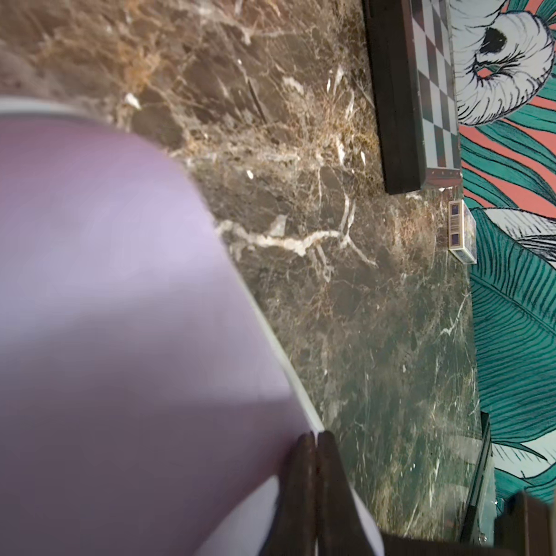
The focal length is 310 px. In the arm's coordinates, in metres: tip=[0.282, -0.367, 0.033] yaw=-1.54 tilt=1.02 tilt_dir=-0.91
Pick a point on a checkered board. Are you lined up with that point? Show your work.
Checkered board: at (407, 26)
Going straight down, the gripper lands at: (235, 418)
Offset right in the picture: about 0.128 m
Offset up in the picture: about 0.214 m
Picture right, in the arm's axes = (cos(yaw), sin(yaw)) = (cos(-1.54), sin(-1.54)) = (0.031, -1.000)
Picture up, in the arm's axes = (-sin(yaw), cos(yaw)) = (1.000, 0.031)
Move = offset right * picture right + offset up * picture up = 0.128 * (0.031, -1.000) + 0.214 * (1.000, 0.031) = (0.218, -0.121) m
New position = tip + move = (0.282, -0.367) + (0.218, -0.121) = (0.500, -0.488) m
Distance to move = sqrt(0.218^2 + (-0.121)^2) = 0.249 m
Lined up (within 0.02 m)? 0.249 >= 0.02, so no
